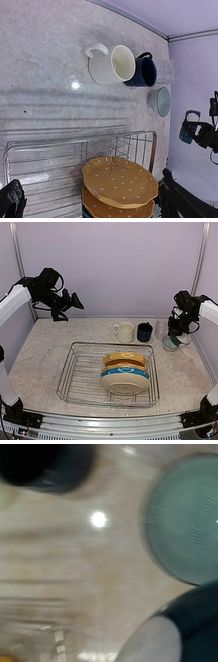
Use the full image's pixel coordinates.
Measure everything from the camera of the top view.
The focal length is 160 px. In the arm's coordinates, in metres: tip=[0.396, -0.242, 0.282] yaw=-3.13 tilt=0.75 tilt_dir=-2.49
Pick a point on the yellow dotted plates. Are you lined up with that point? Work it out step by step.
Yellow dotted plates: at (122, 181)
Where the gripper would land if it went straight down: (12, 131)
Error right in the image ≈ 0.223 m
Error up in the image ≈ -0.141 m
Image right, in the arm's axes = (cos(yaw), sin(yaw)) = (cos(-3.13), sin(-3.13)) = (-1.000, -0.012)
Image up, in the arm's axes = (-sin(yaw), cos(yaw)) = (0.012, -1.000)
Move = error right · image right + error up · image up = 0.223 · (-1.000, -0.012) + (-0.141) · (0.012, -1.000) = (-0.225, 0.138) m
Goal = tip + move = (0.396, -0.242) + (-0.225, 0.138) = (0.171, -0.104) m
Distance to move = √((-0.225)² + 0.138²) = 0.264 m
Lined up (within 0.02 m)? 0.264 ≥ 0.02, so no
